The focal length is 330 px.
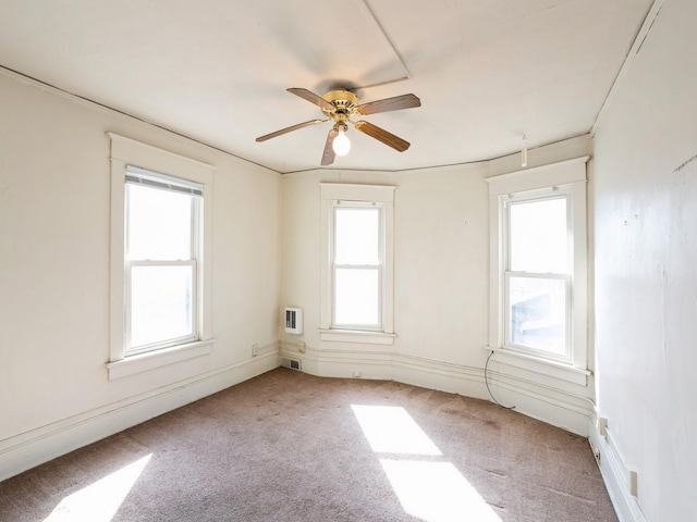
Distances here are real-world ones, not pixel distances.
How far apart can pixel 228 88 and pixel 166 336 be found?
7.15ft

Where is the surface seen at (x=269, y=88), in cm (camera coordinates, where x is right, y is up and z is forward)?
(-50, 110, 207)

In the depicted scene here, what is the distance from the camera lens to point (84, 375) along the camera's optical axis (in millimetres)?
2346

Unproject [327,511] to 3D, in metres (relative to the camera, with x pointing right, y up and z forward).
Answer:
(-0.12, -1.37, 1.78)

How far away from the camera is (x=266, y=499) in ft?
6.13

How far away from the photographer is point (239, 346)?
3.65 meters

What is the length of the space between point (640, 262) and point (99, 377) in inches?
136

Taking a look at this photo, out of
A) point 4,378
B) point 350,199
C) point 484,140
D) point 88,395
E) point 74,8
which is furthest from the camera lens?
point 350,199

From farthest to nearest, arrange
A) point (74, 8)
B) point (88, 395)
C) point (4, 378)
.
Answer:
point (88, 395), point (4, 378), point (74, 8)

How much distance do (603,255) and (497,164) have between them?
1.42m

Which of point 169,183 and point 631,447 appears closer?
point 631,447

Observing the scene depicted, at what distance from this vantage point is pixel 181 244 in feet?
10.2

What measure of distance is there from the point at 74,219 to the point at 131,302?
0.76m

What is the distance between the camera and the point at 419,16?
1.45 metres

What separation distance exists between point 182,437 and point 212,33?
8.86 feet

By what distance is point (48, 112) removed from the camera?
2.15 meters

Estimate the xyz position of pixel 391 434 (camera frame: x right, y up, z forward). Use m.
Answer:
(0.34, -1.39, 2.61)

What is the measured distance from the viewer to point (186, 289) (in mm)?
3160

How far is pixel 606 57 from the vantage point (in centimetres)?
169

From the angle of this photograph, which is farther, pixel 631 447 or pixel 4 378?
pixel 4 378

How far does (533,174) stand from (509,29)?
1741 millimetres

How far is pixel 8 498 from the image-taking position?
1.82 m

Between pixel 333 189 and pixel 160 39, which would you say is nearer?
pixel 160 39
